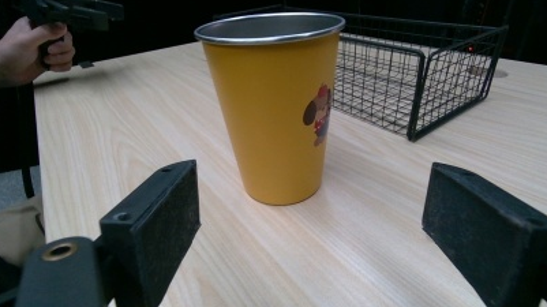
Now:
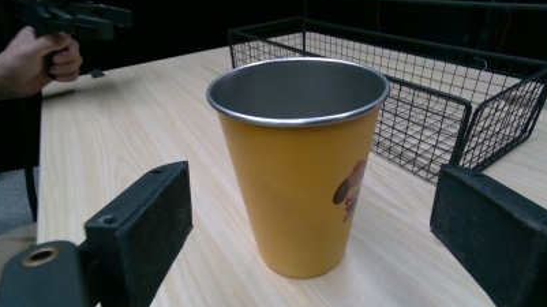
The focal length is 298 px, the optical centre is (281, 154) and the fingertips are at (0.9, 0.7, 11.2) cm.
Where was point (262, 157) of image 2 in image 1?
[242, 78]
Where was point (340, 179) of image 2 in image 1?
[307, 100]
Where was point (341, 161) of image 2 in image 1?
[307, 82]
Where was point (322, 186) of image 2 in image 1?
[293, 104]
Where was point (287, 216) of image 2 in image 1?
[265, 137]
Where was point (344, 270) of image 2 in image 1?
[320, 198]
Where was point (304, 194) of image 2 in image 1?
[279, 113]
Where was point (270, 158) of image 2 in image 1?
[249, 78]
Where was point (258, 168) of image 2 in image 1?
[239, 90]
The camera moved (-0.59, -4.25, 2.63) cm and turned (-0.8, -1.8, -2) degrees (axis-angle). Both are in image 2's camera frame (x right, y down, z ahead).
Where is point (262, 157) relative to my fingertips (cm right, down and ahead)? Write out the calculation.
In image 1: (242, 78)
Lens distortion: small
Without the rotation = (242, 78) rotated by (0.8, 1.8, 2) degrees = (254, 73)
Shift in y = 73 - 157 = -84 px
Pixels from centre = 73 - 154 = -81 px
Depth = (focal length * move down - pixels from centre * move ahead) / shift = (298 * (-4.25) - (-81) * 2.63) / (-84) = (-1266.5 - (-213.03)) / (-84) = -1053.47 / (-84) = 12.5 cm
Right of the camera = (x - centre x) * depth / focal length = (262 - 281) * 12.5 / 298 = -0.8 cm
Down from the camera = (y - centre y) * depth / focal length = (157 - 154) * 12.5 / 298 = 0.1 cm
From the fingertips = (right, down, depth) - fingertips = (-0.8, 0.1, 12.5) - (0.9, 0.7, 11.2) = (-1.7, -0.6, 1.3) cm
Would the fingertips close on that exact spot? maybe
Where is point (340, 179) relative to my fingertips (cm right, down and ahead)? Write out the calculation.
In image 1: (307, 100)
Lens distortion: small
Without the rotation = (307, 100) rotated by (0.8, 1.8, 2) degrees = (318, 97)
Shift in y = 97 - 179 = -82 px
Pixels from centre = 97 - 154 = -57 px
Depth = (focal length * move down - pixels from centre * move ahead) / shift = (298 * (-4.25) - (-57) * 2.63) / (-82) = (-1266.5 - (-149.91)) / (-82) = -1116.59 / (-82) = 13.6 cm
Right of the camera = (x - centre x) * depth / focal length = (340 - 281) * 13.6 / 298 = 2.7 cm
Down from the camera = (y - centre y) * depth / focal length = (179 - 154) * 13.6 / 298 = 1.1 cm
From the fingertips = (right, down, depth) - fingertips = (2.7, 1.1, 13.6) - (0.9, 0.7, 11.2) = (1.8, 0.4, 2.4) cm
Would the fingertips close on that exact spot? no
